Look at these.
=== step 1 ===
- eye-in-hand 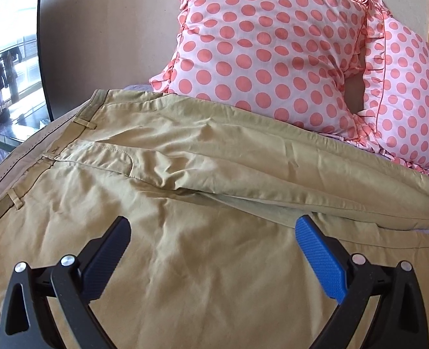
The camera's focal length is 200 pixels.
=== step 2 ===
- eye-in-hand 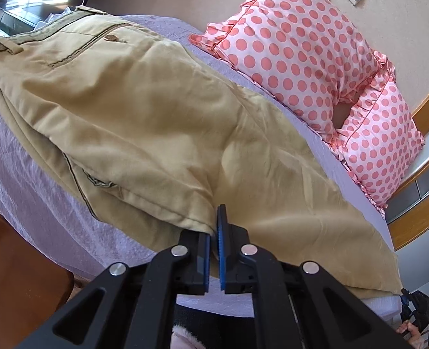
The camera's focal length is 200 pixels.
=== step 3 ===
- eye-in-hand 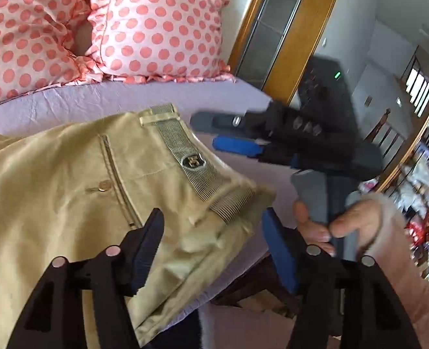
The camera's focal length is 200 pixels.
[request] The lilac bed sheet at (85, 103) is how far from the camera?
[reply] 0.278 m.
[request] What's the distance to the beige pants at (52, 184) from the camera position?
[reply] 0.139 m.
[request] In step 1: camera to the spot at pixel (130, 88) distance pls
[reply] 0.470 m.
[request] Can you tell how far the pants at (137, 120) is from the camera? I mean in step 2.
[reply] 0.126 m.
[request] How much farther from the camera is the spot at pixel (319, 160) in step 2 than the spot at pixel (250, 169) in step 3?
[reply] 0.095 m.
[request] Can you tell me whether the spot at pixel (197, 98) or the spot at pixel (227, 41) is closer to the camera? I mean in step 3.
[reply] The spot at pixel (197, 98).
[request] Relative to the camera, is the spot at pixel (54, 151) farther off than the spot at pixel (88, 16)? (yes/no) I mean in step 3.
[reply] No.
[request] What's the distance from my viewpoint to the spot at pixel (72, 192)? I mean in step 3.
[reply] 0.144 m.
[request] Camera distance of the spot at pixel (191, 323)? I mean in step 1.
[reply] 0.116 m.
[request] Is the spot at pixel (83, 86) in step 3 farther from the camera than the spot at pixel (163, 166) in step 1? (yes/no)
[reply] Yes.
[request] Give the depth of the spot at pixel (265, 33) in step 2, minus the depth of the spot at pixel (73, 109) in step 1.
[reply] 0.071 m.
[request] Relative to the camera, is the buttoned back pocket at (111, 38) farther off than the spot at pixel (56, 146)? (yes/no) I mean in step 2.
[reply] Yes.
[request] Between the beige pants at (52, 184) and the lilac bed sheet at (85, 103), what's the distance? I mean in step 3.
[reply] 0.208 m.
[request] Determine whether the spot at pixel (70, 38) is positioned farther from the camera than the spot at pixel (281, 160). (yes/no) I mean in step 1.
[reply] Yes.
